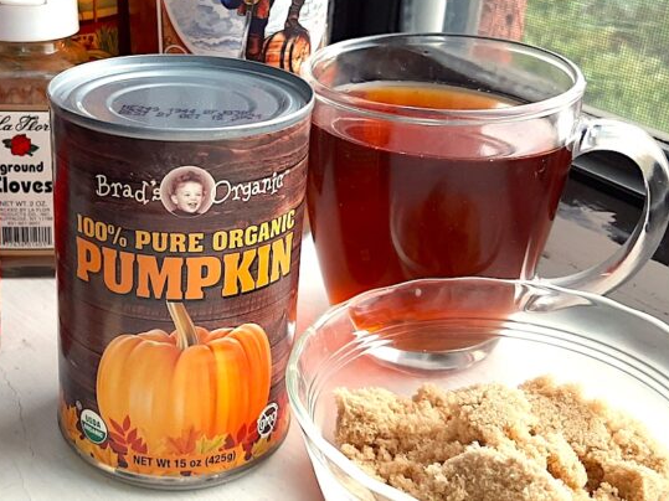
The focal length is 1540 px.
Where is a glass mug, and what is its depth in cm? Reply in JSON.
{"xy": [457, 161], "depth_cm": 47.4}
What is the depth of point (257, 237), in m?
0.432
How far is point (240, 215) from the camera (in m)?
0.427
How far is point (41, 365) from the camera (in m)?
0.517
